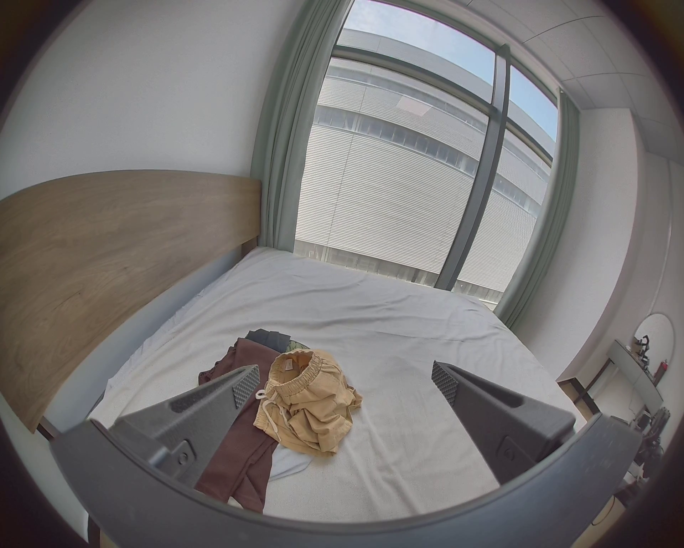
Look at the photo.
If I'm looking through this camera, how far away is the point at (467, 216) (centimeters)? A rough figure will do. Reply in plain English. Approximately 134 centimeters.
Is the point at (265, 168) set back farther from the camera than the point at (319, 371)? Yes
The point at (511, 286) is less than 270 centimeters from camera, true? Yes
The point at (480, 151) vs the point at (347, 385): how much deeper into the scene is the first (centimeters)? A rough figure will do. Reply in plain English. Approximately 68 centimeters.
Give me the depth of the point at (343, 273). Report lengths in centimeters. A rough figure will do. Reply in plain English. That's 125 centimeters.
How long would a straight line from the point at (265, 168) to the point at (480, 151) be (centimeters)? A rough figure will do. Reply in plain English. approx 173 centimeters
